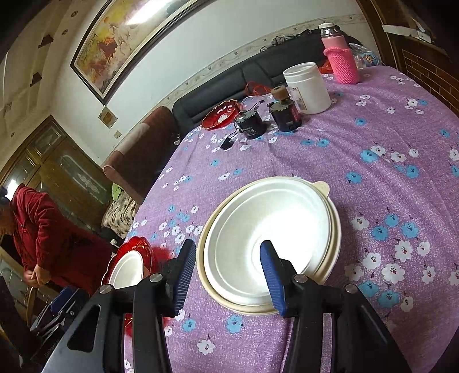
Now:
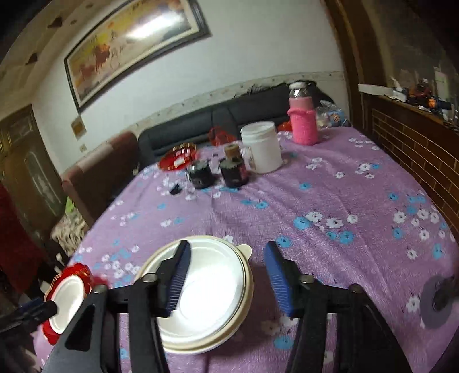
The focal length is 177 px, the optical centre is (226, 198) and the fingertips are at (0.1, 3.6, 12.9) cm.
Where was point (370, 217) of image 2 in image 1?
[429, 152]
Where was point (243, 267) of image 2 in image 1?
[325, 202]
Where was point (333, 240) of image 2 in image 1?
[402, 173]
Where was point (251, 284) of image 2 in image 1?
[337, 219]
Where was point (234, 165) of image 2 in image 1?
[285, 106]
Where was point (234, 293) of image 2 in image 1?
[320, 231]
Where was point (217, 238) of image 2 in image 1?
[288, 177]
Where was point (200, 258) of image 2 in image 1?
[270, 203]
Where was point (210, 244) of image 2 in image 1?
[281, 184]
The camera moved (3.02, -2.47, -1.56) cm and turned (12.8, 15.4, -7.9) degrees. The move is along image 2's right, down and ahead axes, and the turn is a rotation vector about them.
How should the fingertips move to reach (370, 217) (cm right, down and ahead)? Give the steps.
Same point in image 1: (429, 152)
Lens distortion: too large to triangulate
Depth ≈ 21.4 cm
Right of the camera ≈ 23.2 cm
Down from the camera ≈ 3.2 cm
From the fingertips = (right, down, depth) - fingertips = (23.2, 3.2, 21.4) - (0.1, 3.6, 12.9) = (23.1, -0.4, 8.5) cm
Between the fingers? no
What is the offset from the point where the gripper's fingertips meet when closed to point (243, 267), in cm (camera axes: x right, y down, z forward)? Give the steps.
Same point in image 1: (325, 202)
Lens distortion: too large to triangulate
Depth ≈ 16.6 cm
Right of the camera ≈ 1.7 cm
Down from the camera ≈ 6.9 cm
From the fingertips = (right, down, depth) - fingertips = (1.7, 6.9, 16.6) - (0.1, 3.6, 12.9) = (1.6, 3.3, 3.7) cm
Between the fingers? no
